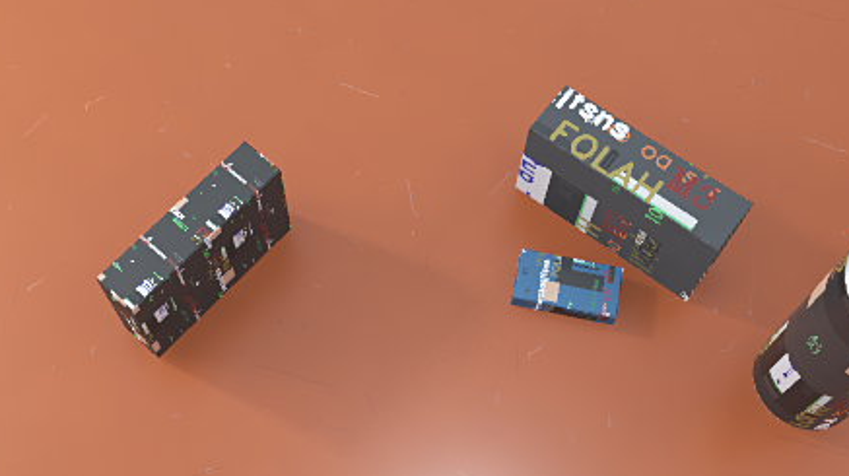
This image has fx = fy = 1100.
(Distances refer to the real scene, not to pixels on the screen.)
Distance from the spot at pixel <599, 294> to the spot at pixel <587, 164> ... 73 mm
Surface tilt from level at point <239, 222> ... 89°
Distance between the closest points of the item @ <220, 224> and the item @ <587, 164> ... 128 mm
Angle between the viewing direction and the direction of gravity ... 25°
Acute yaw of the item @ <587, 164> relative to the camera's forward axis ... 57°
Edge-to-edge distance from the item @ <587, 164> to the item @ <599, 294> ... 9 mm
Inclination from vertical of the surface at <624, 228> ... 0°
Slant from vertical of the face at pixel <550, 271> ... 90°
